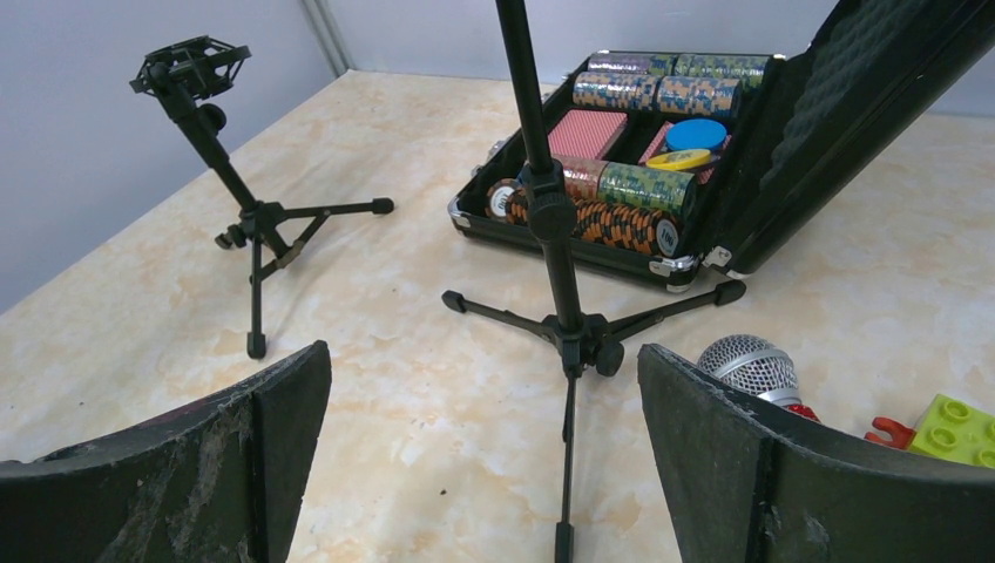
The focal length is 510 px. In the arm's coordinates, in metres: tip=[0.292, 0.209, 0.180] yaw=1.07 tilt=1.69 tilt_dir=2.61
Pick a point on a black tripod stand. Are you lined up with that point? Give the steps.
Black tripod stand: at (552, 235)
Spot straight below the gripper: (563, 558)
Gap right in the picture ≈ 0.023 m (as if seen from straight overhead; perspective puts the point's pixel left of the landing spot)
Gap up in the picture ≈ 0.085 m
Picture right, in the arm's axes = (cos(yaw), sin(yaw)) = (cos(1.07), sin(1.07)) = (0.480, 0.877)
Picture up, in the arm's axes = (-sin(yaw), cos(yaw)) = (-0.877, 0.480)
Move = gap right × picture right + gap up × picture up = 0.023 × (0.480, 0.877) + 0.085 × (-0.877, 0.480) = (-0.064, 0.061) m
Target = tip + move = (0.292, 0.209) + (-0.064, 0.061) = (0.228, 0.270) m
Length of the move = √((-0.064)² + 0.061²) = 0.088 m
Lined up (within 0.02 m)? 0.088 ≥ 0.02, so no
